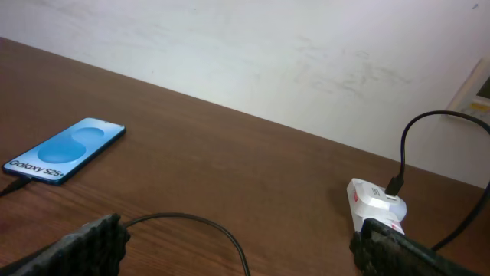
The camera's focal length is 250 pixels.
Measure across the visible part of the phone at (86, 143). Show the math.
True size: about 15.4 cm
Opposite edges: (28, 176), (119, 125)
Apparent size = sqrt((119 - 28)^2 + (176 - 125)^2) = 104 px
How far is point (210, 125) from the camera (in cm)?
53.5
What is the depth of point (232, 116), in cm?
59.8
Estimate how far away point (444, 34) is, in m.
0.480
